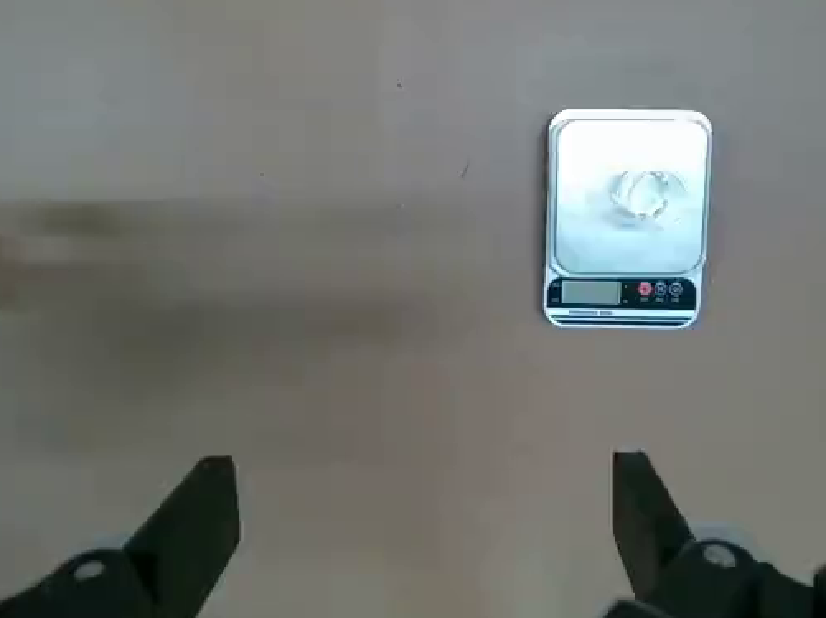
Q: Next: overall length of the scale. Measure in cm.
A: 20.2 centimeters
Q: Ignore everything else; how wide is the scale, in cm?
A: 14.2 centimeters
